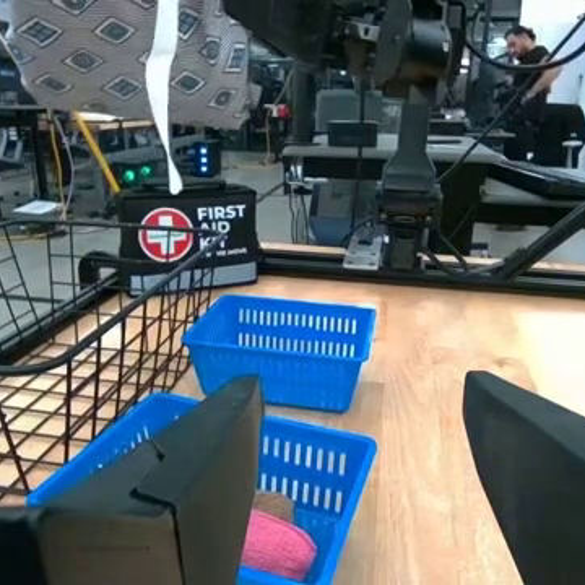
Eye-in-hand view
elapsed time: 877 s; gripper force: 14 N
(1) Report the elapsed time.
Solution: 877 s
(2) How far should you strafe to line up with the blue basket near (280, 463) in meters? Reply in plain English.
Solution: Maybe 0.032 m to the left.
(3) In the direction the gripper is pointing, how far off is the blue basket near (280, 463) in meters? Reply in plain English.
Solution: About 0.169 m.
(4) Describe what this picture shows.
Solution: A dark two-fingered gripper is over a wooden table with blue plastic baskets, a black wire basket and a first aid kit, with a robot arm and a busy workspace behind.
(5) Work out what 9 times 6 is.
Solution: 9 times 6 is 54.
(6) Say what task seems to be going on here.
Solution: The robot seems to be moving soft items between the wire basket and the blue baskets.
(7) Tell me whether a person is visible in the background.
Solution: Yes, a person in dark clothing is visible in the background.
